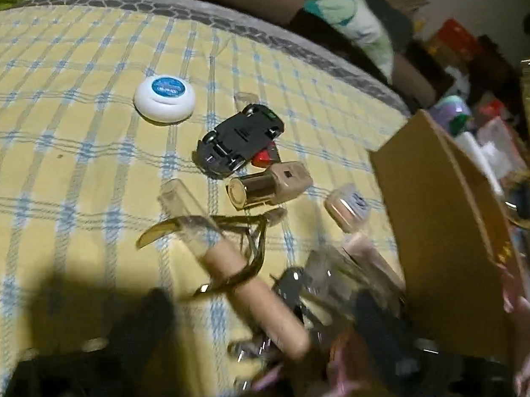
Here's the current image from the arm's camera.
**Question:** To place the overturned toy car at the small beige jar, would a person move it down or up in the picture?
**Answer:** Down.

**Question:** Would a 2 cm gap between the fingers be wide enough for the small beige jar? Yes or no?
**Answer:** No.

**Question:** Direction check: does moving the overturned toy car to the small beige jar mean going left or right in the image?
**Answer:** Right.

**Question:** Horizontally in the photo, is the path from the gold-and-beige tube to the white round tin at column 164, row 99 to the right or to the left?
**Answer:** Left.

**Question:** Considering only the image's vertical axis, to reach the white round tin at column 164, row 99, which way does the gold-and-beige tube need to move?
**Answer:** Up.

